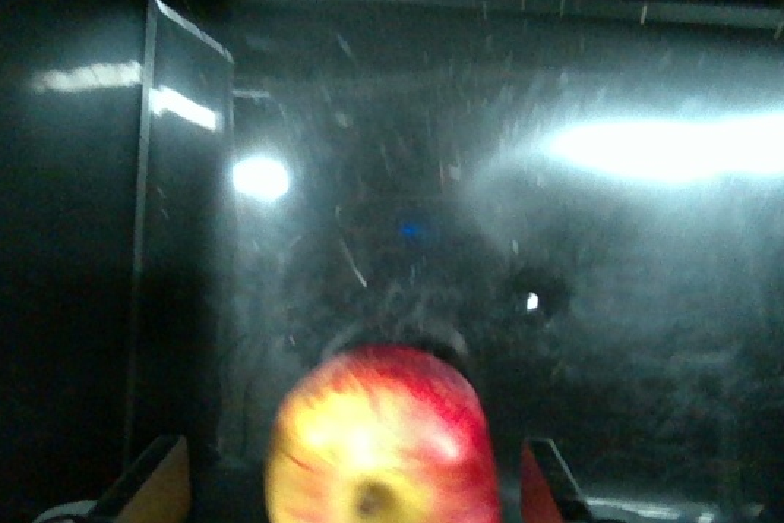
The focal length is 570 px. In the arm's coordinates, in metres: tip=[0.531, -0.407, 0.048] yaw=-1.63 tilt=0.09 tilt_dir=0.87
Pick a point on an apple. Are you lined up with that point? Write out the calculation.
Apple: pixel (382, 472)
Going straight down, the gripper lands at: (355, 472)
Offset right in the image ≈ 0.010 m
Offset up in the image ≈ 0.009 m
Image right, in the arm's axes = (cos(yaw), sin(yaw)) = (cos(-1.63), sin(-1.63)) = (-0.059, -0.998)
Image up, in the arm's axes = (-sin(yaw), cos(yaw)) = (0.998, -0.059)
Move = offset right × image right + offset up × image up = 0.010 × (-0.059, -0.998) + 0.009 × (0.998, -0.059) = (0.008, -0.011) m
New position = tip + move = (0.531, -0.407) + (0.008, -0.011) = (0.539, -0.418) m
Length of the move = √(0.008² + (-0.011)²) = 0.014 m
Lined up (within 0.02 m)? 0.014 < 0.02, so yes
